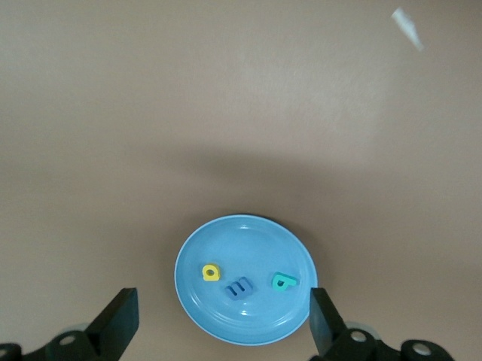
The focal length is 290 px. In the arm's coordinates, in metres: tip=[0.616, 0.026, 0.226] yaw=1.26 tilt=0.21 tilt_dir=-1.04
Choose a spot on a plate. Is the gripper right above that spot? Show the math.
Plate: at (248, 320)
Spot straight below the gripper: (260, 187)
Error right in the picture: about -0.017 m
Error up in the picture: about -0.203 m
Picture right, in the arm's axes = (cos(yaw), sin(yaw)) = (cos(1.26), sin(1.26)) = (0.306, 0.952)
Picture up, in the arm's axes = (-sin(yaw), cos(yaw)) = (-0.952, 0.306)
Move = error right * picture right + error up * picture up = -0.017 * (0.306, 0.952) + (-0.203) * (-0.952, 0.306) = (0.188, -0.078) m
New position = tip + move = (0.616, 0.026) + (0.188, -0.078) = (0.804, -0.052) m
Distance to move = sqrt(0.188^2 + (-0.078)^2) = 0.204 m
Lined up (within 0.02 m)? 0.204 >= 0.02, so no
